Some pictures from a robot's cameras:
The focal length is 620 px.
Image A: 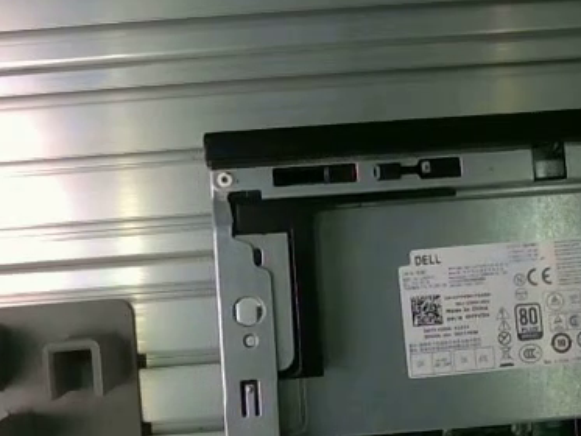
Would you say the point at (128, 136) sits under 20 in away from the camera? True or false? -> true
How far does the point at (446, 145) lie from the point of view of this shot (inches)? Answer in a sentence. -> Measured from the camera, the point at (446, 145) is 7.9 in away.
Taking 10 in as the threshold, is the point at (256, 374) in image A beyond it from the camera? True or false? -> false
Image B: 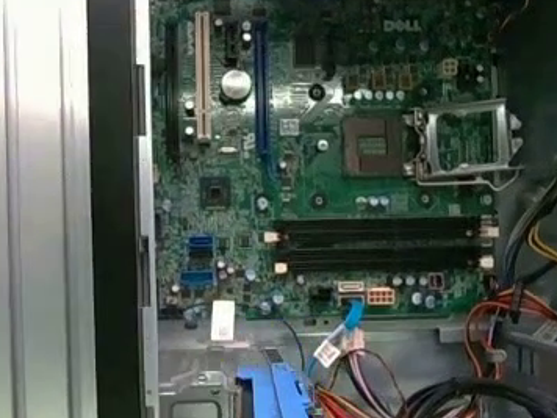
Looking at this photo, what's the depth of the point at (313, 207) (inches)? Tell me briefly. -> The point at (313, 207) is at a depth of 17.0 in.
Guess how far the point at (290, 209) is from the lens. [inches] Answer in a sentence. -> Seen from the camera, the point at (290, 209) lies at a depth of 16.9 in.
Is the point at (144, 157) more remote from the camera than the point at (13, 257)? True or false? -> false
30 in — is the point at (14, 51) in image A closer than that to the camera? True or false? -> true
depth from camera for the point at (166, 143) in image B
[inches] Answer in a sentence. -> The range from the camera to the point at (166, 143) in image B is 16.7 in.
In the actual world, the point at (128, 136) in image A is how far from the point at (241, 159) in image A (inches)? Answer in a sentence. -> In the real scene, the point at (128, 136) in image A and the point at (241, 159) in image A are separated by 7.5 in, point to point.
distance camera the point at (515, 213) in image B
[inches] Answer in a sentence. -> From where the picture was taken, the point at (515, 213) in image B is about 17.9 in away.
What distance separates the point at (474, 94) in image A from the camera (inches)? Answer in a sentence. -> The estimated depth of the point at (474, 94) in image A from the camera is 15.0 in.
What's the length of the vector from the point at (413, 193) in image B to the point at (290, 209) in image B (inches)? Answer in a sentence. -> As the crow flies, the point at (413, 193) in image B to the point at (290, 209) in image B is 3.4 in.
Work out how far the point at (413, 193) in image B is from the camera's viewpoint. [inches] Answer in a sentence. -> The estimated depth of the point at (413, 193) in image B from the camera is 17.3 in.
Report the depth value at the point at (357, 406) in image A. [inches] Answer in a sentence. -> As far as I can tell, the point at (357, 406) in image A is 8.0 in from the camera.
